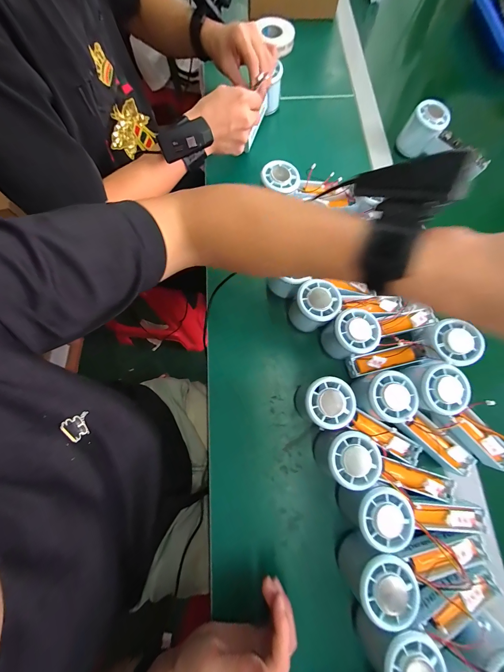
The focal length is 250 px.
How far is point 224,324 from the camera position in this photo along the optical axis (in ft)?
1.44

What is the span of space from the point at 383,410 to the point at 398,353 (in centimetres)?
8.6

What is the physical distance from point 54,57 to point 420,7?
5.245 feet

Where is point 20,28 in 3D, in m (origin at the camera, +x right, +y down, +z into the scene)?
(-0.234, -0.310, 0.253)

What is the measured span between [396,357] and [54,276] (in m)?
0.36

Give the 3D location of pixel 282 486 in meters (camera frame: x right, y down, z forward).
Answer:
(0.039, 0.189, 0.314)

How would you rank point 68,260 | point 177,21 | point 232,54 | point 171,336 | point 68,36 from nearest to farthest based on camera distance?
point 68,260 → point 68,36 → point 232,54 → point 177,21 → point 171,336

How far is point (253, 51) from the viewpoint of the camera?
0.37m

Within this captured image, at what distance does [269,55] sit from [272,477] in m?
0.64

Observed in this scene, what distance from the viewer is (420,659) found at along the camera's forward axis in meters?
0.22

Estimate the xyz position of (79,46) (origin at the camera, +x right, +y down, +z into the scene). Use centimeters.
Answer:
(-21.0, -35.4, 30.6)

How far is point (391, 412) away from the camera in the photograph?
0.28 m

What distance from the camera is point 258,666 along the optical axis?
0.657ft

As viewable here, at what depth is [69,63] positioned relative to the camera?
11.71 inches

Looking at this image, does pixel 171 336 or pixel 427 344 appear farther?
pixel 171 336

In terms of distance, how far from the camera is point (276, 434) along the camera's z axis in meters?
0.34

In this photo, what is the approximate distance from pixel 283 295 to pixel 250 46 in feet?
1.21

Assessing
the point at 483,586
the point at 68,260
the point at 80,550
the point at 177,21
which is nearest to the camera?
the point at 68,260

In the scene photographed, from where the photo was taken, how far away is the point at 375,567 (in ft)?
0.78

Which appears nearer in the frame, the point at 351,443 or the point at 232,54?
the point at 351,443

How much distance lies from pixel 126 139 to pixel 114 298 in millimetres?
370

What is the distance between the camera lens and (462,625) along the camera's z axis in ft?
0.80

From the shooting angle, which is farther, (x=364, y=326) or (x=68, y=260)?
(x=364, y=326)
